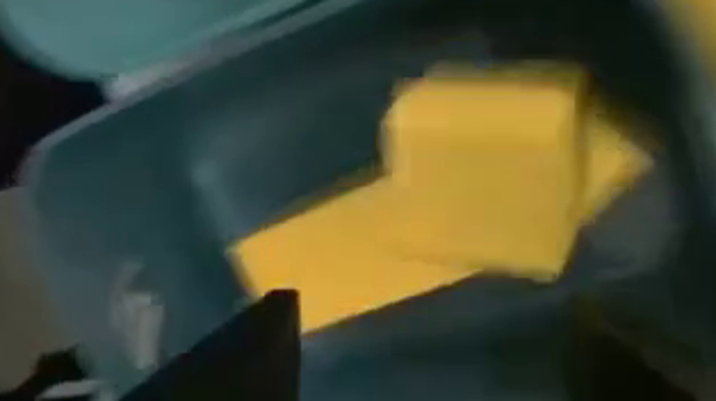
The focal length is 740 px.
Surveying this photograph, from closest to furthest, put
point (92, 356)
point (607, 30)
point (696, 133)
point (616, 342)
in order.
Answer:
point (616, 342) → point (696, 133) → point (607, 30) → point (92, 356)

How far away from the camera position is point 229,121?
21.0 centimetres

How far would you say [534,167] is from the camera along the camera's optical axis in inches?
5.67

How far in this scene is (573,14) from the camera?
168mm

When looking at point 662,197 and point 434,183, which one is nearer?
point 434,183

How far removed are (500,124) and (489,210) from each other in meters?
0.019

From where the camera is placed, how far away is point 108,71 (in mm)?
151

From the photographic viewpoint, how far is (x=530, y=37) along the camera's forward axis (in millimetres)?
174

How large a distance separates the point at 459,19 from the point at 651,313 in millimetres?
86

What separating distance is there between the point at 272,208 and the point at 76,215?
0.182 ft

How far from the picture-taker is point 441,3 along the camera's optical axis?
0.172 m

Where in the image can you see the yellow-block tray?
[331,128]

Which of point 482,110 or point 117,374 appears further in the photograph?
point 117,374

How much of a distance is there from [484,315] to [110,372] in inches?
3.94

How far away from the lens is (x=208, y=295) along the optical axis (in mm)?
215

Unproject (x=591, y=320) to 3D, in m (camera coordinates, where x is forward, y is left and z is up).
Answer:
(0.104, -0.033, -0.017)

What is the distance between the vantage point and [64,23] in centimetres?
16.2

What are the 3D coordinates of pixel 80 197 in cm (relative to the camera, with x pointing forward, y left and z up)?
(18.4, 6.8, 0.1)
